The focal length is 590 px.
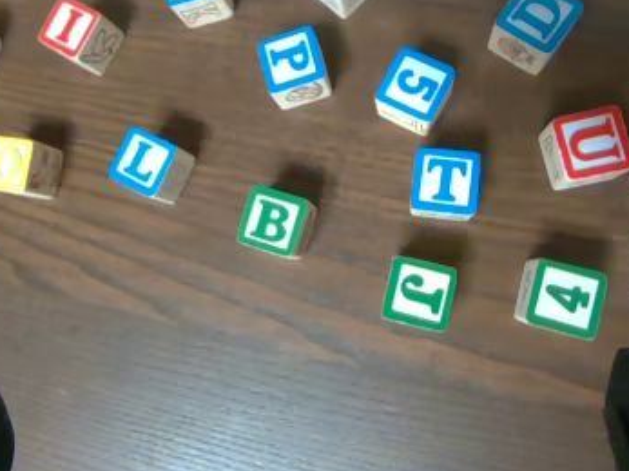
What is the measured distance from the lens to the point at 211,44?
334mm

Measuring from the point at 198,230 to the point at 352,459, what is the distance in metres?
0.145

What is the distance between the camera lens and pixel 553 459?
0.291 meters

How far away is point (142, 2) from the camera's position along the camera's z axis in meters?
0.343

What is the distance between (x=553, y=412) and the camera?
0.961ft

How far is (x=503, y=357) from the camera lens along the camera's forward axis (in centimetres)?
29.8

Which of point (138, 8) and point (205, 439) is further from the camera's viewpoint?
point (138, 8)

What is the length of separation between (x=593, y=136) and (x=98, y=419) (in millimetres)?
293

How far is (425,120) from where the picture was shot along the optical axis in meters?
0.281

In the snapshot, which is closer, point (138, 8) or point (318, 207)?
point (318, 207)

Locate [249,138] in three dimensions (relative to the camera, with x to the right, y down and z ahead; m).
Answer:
(-0.037, -0.055, 0.326)

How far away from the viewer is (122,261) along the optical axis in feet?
1.091

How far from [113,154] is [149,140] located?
0.156 feet

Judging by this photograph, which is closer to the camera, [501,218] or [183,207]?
[501,218]

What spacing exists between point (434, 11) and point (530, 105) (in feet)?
0.237

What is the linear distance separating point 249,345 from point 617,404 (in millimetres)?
239

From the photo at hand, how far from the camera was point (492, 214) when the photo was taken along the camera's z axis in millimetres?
304

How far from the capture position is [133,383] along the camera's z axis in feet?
1.070

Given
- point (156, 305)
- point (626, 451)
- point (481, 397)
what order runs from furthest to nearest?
point (156, 305)
point (481, 397)
point (626, 451)

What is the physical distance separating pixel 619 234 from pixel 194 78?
0.240m

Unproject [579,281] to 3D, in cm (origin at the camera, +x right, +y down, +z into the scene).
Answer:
(11.7, 2.0, 26.6)

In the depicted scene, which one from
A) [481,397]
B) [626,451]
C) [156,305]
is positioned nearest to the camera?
[626,451]

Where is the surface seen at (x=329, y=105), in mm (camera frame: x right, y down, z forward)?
(8, -72, 321)
